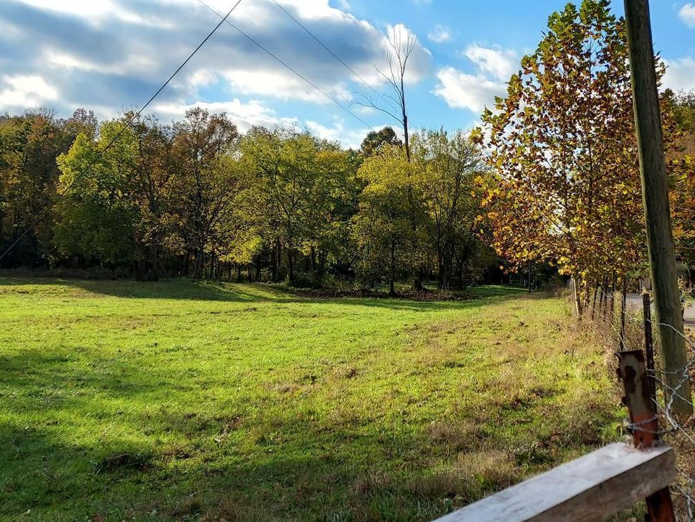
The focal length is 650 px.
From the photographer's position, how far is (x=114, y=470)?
26.0 feet

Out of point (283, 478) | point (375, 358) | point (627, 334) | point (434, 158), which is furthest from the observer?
point (434, 158)

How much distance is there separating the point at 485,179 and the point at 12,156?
48.7m

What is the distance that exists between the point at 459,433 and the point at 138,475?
3.58 meters

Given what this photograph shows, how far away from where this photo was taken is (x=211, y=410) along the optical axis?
10422 millimetres

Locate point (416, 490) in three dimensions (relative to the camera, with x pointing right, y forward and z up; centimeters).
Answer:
(67, 599, -210)

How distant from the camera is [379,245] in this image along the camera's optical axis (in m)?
40.4

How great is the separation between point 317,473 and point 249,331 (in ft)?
44.4

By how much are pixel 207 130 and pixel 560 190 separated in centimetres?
3976

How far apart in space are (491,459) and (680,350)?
2185 mm

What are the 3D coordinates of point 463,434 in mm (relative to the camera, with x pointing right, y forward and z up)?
(1409, 7589, -2048)

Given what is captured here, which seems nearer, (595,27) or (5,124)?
(595,27)

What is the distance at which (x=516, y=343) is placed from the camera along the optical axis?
1423 centimetres

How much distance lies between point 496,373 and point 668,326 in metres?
5.60

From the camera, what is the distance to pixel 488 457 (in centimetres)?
655

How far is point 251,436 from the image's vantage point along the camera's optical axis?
8.73 m

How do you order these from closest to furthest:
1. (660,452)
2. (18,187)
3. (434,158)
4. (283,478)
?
(660,452)
(283,478)
(434,158)
(18,187)

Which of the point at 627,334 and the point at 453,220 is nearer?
the point at 627,334

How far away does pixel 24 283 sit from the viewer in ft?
126

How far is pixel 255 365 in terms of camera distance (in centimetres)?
1424

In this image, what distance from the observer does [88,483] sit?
752cm

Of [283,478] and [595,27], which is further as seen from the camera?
[595,27]

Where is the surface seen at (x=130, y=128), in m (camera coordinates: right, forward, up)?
(-13.05, 42.86, 8.30)
